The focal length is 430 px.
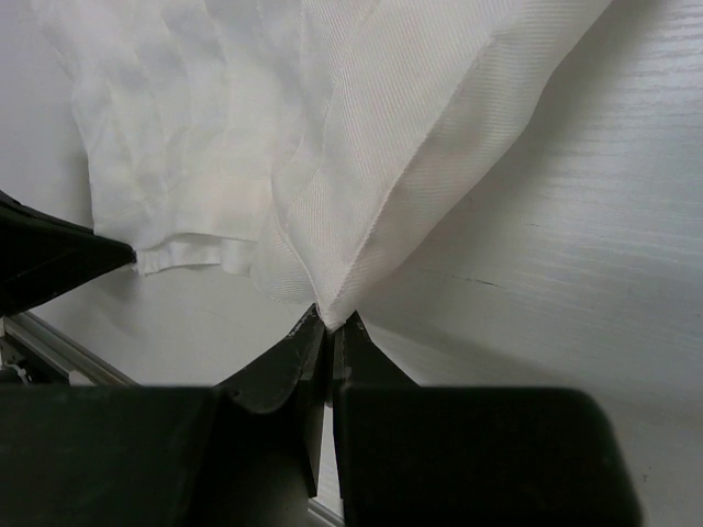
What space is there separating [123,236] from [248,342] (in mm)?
121

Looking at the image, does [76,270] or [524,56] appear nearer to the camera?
[524,56]

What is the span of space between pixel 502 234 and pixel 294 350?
10.0 centimetres

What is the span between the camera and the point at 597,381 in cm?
15.4

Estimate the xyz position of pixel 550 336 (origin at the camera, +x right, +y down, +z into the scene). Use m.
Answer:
(0.075, 0.025, 0.161)

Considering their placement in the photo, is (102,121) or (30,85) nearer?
(102,121)

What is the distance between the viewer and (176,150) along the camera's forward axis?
0.824ft

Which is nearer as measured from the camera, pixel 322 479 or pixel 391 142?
pixel 391 142

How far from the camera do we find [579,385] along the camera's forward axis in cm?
15.8

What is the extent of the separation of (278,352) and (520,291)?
0.103 m

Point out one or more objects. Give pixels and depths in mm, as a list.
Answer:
- clothing (363, 143): 132 mm

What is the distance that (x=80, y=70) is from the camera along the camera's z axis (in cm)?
28.7

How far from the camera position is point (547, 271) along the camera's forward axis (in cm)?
15.8

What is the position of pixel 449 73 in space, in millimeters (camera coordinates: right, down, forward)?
(27, -54, 119)

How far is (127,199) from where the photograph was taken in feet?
0.931

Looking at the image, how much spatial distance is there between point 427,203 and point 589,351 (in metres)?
0.082

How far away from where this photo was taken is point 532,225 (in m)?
0.159

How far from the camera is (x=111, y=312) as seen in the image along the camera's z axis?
37.1cm
